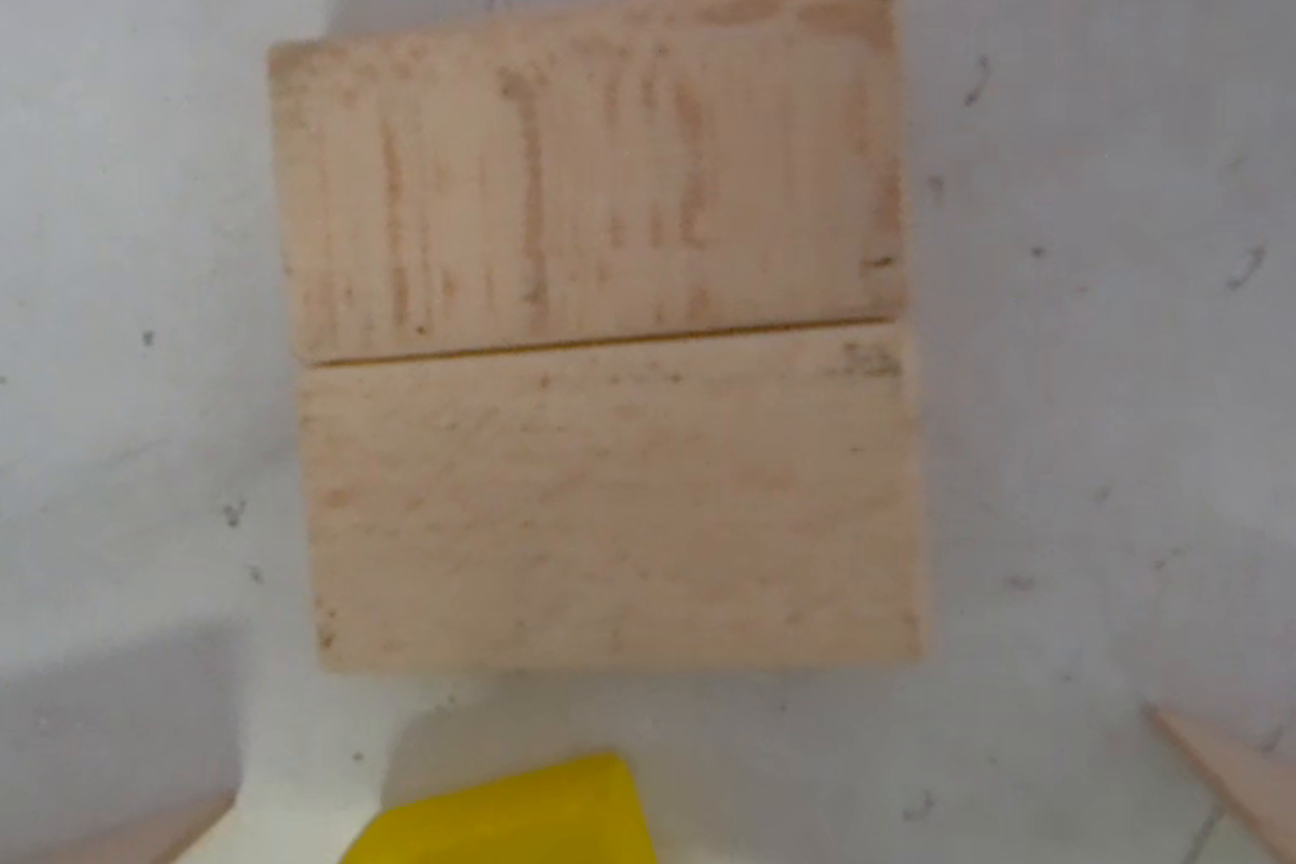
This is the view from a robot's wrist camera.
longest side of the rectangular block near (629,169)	5.9 cm
